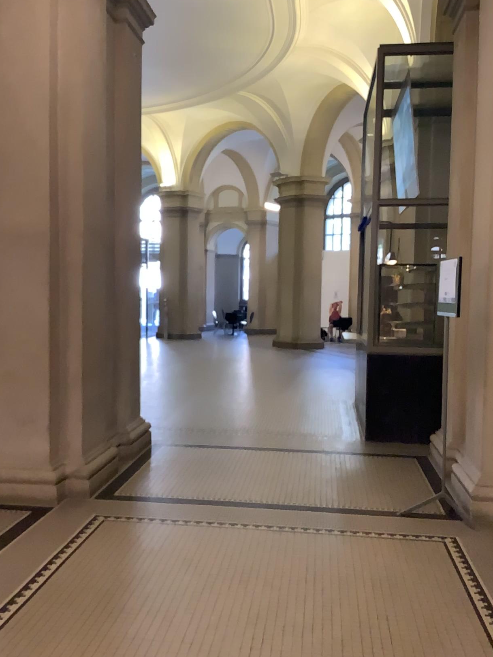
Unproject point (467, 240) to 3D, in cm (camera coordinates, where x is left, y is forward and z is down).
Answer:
(-161, 477, -64)

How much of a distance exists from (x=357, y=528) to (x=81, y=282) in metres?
2.66

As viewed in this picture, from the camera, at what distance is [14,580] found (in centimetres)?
345

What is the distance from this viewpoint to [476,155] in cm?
460

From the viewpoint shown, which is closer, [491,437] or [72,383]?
[491,437]

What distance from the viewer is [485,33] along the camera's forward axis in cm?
453

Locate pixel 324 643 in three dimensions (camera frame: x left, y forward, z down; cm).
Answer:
(-34, 291, 140)

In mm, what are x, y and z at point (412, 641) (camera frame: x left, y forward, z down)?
(-744, 2950, 1401)

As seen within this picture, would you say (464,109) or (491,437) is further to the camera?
(464,109)

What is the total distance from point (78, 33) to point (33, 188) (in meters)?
1.19

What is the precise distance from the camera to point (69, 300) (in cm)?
489

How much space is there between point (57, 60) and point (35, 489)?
3.12m

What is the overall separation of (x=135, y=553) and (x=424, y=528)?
1.90 m

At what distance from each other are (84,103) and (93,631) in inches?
144

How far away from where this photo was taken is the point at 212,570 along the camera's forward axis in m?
3.63

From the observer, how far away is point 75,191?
484 cm

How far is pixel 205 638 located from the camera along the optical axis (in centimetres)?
294

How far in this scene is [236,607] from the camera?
3.22 metres

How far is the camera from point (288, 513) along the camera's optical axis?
15.0 feet

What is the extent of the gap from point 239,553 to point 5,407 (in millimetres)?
2093
